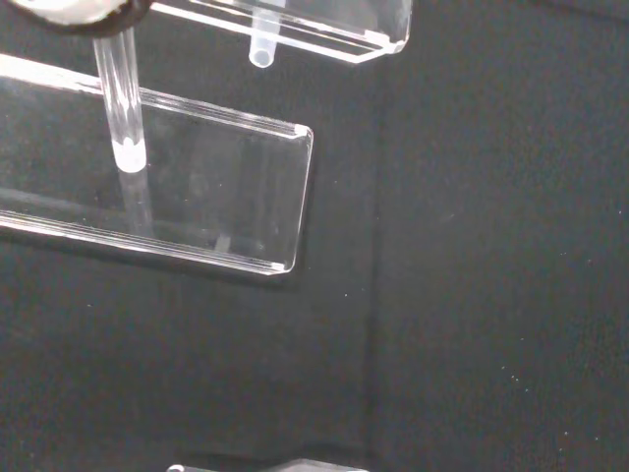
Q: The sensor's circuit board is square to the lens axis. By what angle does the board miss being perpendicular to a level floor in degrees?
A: 65
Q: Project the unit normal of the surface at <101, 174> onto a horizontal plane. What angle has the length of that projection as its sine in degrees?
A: 0
